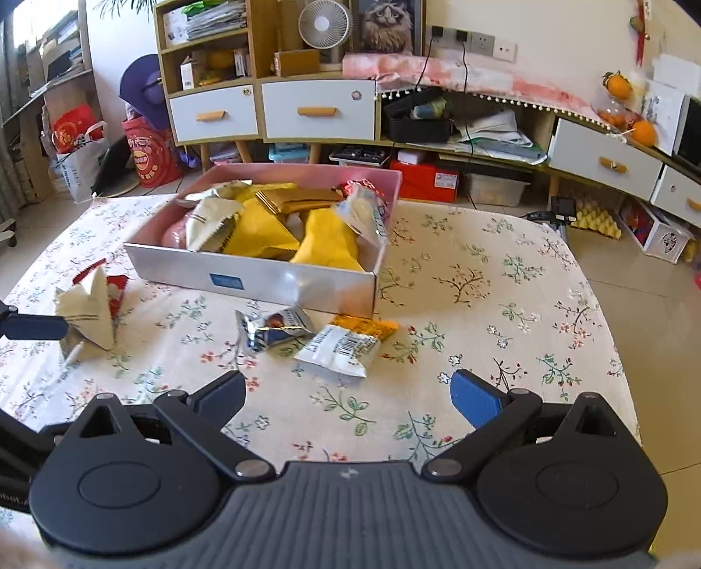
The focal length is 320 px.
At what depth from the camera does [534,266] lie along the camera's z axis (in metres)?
0.300

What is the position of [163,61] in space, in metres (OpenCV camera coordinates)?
(-0.645, -0.830, 0.776)

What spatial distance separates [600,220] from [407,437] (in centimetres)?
123.2

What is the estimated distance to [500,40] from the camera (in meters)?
0.773

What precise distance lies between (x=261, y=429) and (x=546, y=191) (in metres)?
1.279

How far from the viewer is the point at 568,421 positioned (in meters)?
0.062

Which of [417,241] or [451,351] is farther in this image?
[417,241]

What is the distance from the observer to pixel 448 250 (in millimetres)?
315

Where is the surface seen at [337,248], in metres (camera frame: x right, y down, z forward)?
(-0.008, -0.038, 0.249)

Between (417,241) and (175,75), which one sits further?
(175,75)

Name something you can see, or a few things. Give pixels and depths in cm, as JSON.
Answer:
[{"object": "box", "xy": [263, 275], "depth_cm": 24.3}, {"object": "cloth", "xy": [504, 280], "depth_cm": 28.4}, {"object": "white pack", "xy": [89, 306], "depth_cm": 21.7}]

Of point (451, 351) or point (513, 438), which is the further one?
point (451, 351)

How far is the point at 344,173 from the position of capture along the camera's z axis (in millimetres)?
366

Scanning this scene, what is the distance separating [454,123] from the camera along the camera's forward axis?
2.838 feet

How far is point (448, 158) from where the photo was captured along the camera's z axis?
899mm

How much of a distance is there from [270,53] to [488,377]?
1.106m

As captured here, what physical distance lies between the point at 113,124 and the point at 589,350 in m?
1.986

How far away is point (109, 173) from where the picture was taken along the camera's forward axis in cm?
116.9
